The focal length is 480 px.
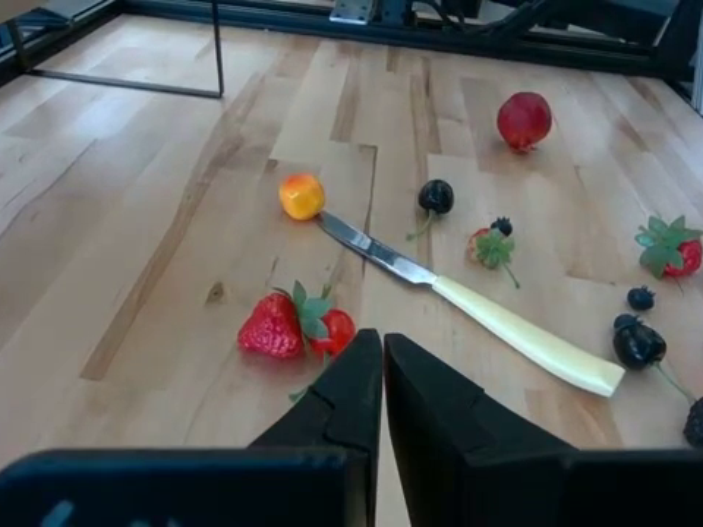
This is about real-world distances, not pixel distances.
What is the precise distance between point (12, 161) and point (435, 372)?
391mm

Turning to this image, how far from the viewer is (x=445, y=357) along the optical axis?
25.4cm

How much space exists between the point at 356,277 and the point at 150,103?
29.0 cm

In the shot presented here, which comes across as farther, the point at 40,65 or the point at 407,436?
the point at 40,65

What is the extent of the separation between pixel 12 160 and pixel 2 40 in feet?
0.686

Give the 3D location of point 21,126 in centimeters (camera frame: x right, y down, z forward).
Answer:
(-27.7, -11.5, 38.8)

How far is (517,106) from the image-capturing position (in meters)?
0.424

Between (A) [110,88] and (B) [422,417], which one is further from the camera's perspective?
(A) [110,88]

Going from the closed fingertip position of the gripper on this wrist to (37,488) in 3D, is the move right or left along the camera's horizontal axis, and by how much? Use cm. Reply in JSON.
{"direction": "left", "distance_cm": 3.1}

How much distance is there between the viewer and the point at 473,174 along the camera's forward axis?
398 mm

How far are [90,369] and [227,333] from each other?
6.8 centimetres

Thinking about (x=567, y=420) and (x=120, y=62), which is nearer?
(x=567, y=420)

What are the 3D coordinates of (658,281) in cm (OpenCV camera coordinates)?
(20.4, 1.2, 31.8)

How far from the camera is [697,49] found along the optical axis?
61.2cm

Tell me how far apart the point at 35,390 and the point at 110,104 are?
307 millimetres

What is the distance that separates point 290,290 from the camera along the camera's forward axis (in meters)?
0.279

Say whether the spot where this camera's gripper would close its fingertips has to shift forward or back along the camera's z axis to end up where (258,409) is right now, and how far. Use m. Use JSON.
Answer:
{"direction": "forward", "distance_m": 0.110}

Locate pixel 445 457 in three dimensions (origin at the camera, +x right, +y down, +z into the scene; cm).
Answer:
(1.3, 2.6, 6.3)

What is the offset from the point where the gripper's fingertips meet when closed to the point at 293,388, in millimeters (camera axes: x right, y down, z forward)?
(-36, 41, 121)

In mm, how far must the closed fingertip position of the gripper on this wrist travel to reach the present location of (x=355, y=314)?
162

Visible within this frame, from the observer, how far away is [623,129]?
49.9 cm

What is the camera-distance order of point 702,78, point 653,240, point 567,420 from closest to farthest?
1. point 567,420
2. point 653,240
3. point 702,78

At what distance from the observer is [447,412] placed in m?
0.068

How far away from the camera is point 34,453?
0.635 ft

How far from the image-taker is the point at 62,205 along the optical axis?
0.317 m

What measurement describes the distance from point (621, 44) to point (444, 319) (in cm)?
59.7

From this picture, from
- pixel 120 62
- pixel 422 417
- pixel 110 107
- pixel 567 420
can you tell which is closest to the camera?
pixel 422 417
